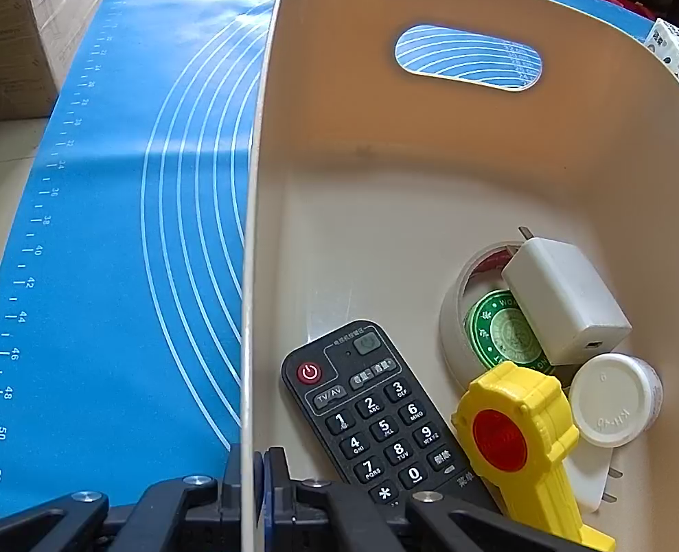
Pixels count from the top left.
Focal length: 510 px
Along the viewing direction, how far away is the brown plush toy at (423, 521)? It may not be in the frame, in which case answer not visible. not visible
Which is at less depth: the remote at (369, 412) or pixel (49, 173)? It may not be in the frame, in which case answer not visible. The remote at (369, 412)
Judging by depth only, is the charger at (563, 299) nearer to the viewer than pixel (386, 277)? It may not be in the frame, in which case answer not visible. Yes
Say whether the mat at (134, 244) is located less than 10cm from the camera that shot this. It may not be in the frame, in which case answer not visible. No
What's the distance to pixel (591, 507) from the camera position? 19.4cm
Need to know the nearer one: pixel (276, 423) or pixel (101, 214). Pixel (276, 423)
